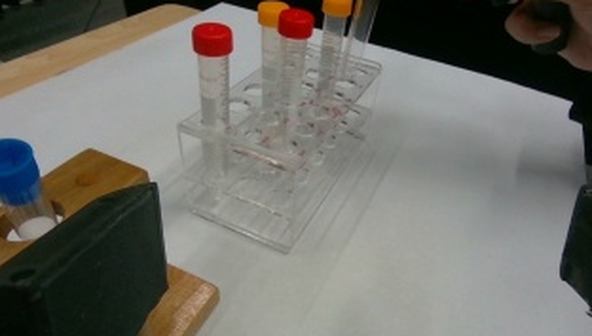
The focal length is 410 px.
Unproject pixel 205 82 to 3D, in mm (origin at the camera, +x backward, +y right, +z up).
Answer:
(-234, -49, 47)

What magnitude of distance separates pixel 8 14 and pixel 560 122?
243.7 cm

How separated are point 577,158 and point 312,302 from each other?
1.003 ft

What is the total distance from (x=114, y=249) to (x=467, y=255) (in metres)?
0.257

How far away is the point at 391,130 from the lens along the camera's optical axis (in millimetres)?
391

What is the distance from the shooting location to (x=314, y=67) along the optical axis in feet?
1.074

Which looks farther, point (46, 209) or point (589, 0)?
point (589, 0)

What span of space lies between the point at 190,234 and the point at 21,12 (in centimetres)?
235.8

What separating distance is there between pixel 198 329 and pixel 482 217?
218 mm

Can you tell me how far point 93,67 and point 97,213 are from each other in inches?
16.64

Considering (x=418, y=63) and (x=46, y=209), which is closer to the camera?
(x=46, y=209)

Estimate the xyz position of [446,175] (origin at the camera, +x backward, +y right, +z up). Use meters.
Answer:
(-0.343, 0.129, -0.007)

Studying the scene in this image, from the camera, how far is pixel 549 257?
0.277 metres

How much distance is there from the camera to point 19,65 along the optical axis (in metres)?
0.477

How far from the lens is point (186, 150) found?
0.344 meters

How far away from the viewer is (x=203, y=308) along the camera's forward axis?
221 millimetres

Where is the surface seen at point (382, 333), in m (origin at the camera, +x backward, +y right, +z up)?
(-0.227, 0.049, -0.094)

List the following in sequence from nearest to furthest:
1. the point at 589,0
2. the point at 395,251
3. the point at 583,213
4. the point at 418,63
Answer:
the point at 583,213 < the point at 589,0 < the point at 395,251 < the point at 418,63

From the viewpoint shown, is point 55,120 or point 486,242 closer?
point 486,242

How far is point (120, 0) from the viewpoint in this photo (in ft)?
7.614

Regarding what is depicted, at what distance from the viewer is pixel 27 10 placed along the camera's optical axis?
6.985 ft

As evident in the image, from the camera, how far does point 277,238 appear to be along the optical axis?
0.278 meters

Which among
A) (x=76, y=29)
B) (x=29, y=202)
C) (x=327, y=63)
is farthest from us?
(x=76, y=29)
